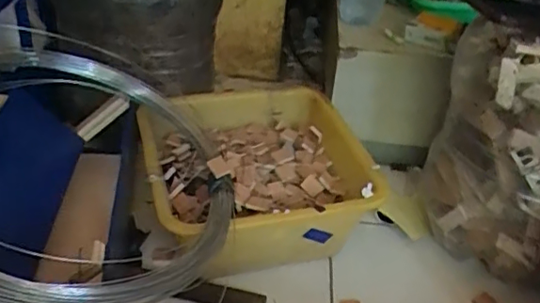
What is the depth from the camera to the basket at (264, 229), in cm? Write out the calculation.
Edges: (142, 192), (389, 190)
Physical span parallel to the image plane ≈ 32.5 cm
Apparent span = √((389 - 142)² + (192 - 190)²) = 247 px
Focal length ≈ 560 px
Depth = focal length × physical span / apparent span = 560 × 32.5 / 247 = 73.7 cm
